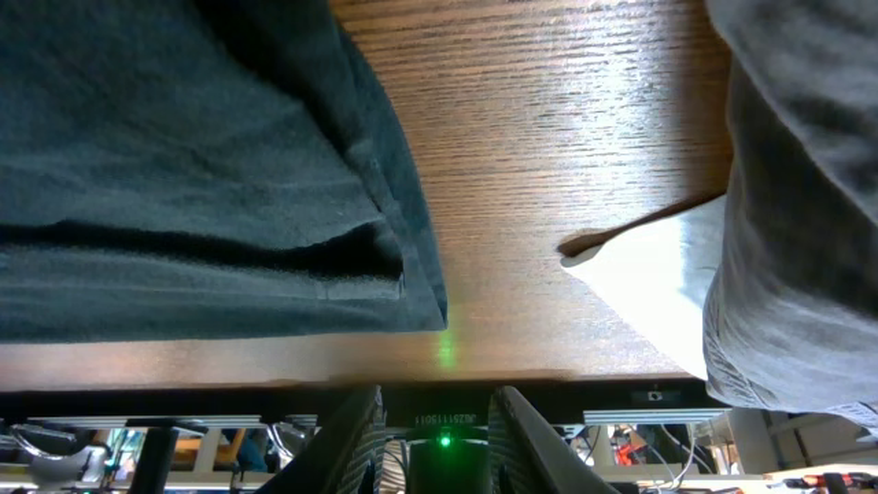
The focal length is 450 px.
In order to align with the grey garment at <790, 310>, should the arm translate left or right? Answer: right
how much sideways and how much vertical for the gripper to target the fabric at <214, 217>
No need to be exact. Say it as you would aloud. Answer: six centimetres left and three centimetres up
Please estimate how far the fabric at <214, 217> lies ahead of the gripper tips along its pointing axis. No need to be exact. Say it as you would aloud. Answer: four centimetres
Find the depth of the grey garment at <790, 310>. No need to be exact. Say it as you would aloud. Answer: eight centimetres
